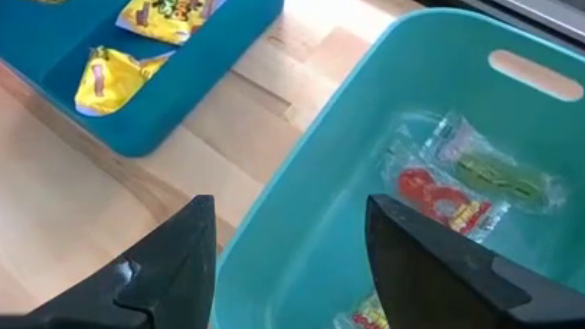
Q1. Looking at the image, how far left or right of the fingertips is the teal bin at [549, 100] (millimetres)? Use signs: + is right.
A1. +141

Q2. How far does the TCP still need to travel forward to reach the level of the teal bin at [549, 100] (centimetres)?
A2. 14.0

